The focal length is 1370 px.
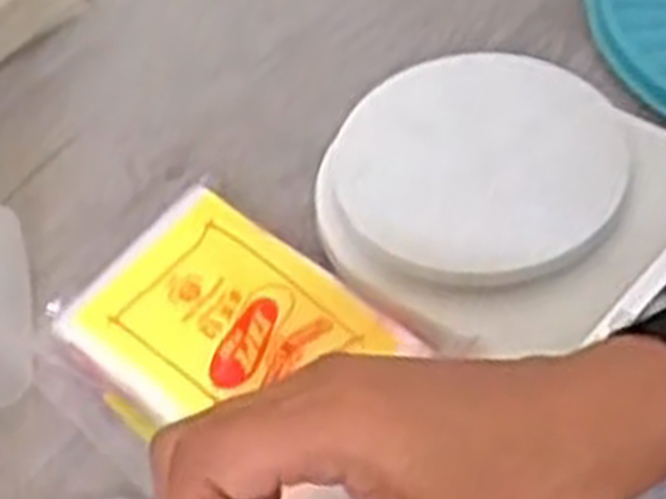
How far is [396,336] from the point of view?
499 millimetres

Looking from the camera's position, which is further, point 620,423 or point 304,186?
point 304,186

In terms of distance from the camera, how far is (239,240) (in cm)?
52.7

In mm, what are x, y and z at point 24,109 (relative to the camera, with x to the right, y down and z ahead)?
(-141, -64, 619)

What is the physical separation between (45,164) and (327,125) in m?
0.13

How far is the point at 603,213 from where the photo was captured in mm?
517

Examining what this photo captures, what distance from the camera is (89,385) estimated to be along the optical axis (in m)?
0.51

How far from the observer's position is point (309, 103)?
605 millimetres

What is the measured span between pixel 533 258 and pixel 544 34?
6.20 inches

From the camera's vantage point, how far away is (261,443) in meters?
0.35

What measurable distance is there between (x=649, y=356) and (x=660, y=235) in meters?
0.14

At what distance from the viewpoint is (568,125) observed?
54.4 cm

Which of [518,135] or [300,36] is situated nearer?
[518,135]

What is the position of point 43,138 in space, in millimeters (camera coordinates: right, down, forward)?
(-130, -50, 609)

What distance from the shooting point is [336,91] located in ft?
2.00

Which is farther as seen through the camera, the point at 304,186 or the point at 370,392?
the point at 304,186

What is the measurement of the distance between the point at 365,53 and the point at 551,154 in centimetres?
13.1

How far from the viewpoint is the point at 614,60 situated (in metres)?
0.59

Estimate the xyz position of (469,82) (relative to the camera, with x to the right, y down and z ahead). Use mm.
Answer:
(55, -68, 554)

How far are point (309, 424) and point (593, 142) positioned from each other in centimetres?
23.9

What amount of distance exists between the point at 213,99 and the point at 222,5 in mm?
67

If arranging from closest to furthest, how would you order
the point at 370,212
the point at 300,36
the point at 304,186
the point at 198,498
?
the point at 198,498, the point at 370,212, the point at 304,186, the point at 300,36

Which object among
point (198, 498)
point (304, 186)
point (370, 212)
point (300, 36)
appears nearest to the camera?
point (198, 498)
